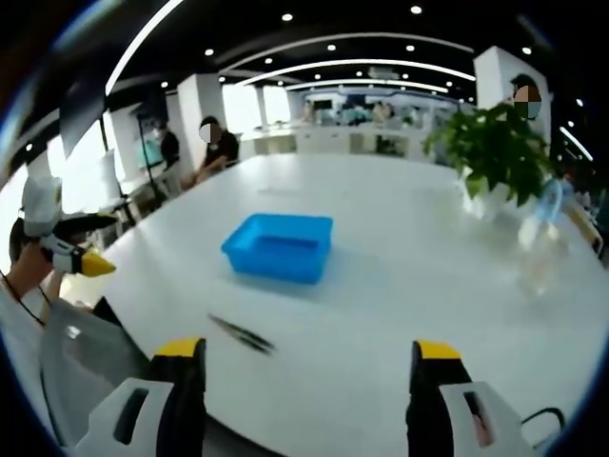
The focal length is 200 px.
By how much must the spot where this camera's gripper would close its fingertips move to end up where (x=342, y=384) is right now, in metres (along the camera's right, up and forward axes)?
(0.034, -0.094, 0.055)

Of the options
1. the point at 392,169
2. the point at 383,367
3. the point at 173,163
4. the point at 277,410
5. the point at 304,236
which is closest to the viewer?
the point at 277,410

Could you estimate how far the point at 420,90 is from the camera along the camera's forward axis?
3.577 meters

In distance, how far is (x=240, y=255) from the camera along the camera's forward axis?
0.320m

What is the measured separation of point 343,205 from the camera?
0.516 metres

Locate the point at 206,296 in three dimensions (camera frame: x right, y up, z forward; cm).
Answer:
(-16.8, -9.0, 30.1)

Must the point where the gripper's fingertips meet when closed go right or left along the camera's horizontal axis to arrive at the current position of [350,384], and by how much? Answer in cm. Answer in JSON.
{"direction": "right", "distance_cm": 4.4}

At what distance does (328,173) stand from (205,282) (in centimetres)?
60.4

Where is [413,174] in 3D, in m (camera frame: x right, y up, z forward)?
(0.433, 0.278, 0.707)

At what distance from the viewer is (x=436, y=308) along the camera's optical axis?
239 mm

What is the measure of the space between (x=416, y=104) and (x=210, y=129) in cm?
514.3

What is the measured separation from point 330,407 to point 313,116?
530.9 centimetres

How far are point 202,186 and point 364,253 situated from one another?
0.832 meters

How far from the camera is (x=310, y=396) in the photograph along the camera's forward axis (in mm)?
172

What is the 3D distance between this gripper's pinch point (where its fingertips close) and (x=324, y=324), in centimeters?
13.3

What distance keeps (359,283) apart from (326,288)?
5.1 cm

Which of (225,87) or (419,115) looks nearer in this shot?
(225,87)

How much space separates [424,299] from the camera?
0.256 meters

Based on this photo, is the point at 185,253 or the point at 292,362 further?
the point at 185,253

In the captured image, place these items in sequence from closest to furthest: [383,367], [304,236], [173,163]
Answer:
[383,367]
[304,236]
[173,163]

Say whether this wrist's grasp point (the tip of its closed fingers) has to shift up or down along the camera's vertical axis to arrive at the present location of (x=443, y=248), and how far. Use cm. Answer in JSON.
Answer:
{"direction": "up", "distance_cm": 5.1}

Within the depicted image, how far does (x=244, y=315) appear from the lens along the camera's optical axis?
26.8 cm

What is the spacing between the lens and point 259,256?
1.008ft

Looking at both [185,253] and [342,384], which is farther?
[185,253]

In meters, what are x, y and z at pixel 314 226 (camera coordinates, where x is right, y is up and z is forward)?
(0.014, 0.031, 0.376)

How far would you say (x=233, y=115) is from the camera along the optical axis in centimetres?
374.8

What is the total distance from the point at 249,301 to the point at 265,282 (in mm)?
44
